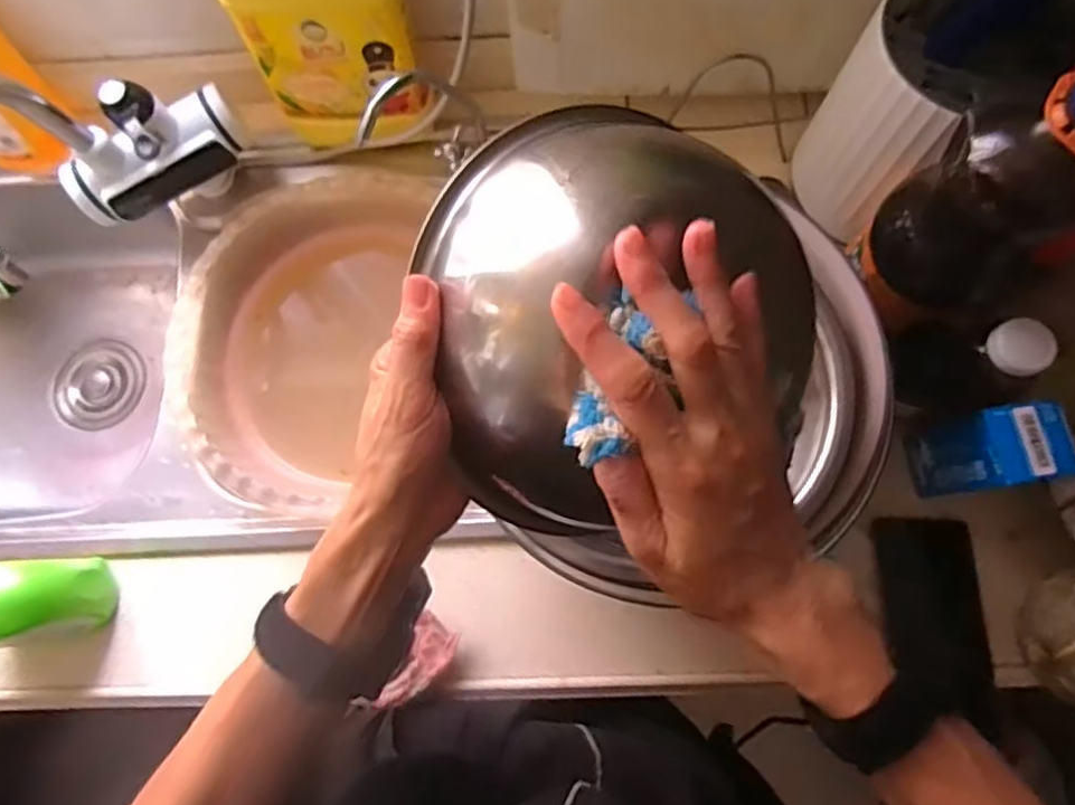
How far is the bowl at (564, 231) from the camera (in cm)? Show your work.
Opposite edges: (609, 106), (609, 530)
Real size: about 19.2 cm
Apparent size = 530 - 106 = 424 px
Focal length: about 710 px
Depth = focal length * real size / apparent size = 710 * 19.2 / 424 = 32.2 cm
